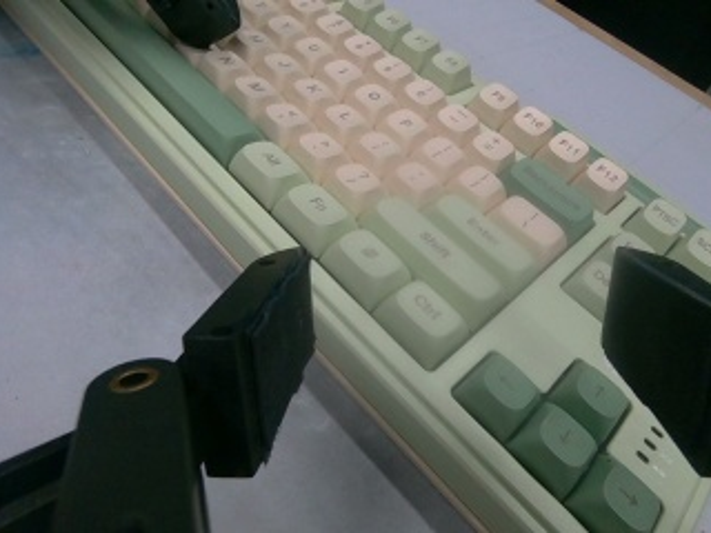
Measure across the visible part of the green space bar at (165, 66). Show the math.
Physical size ~ 1.7 cm
Edges: (147, 86), (178, 54)
Size in the image = sqrt((178 - 147)**2 + (86 - 54)**2) = 45 px
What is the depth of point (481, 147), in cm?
18.5
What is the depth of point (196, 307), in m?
0.146
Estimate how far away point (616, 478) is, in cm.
11.6
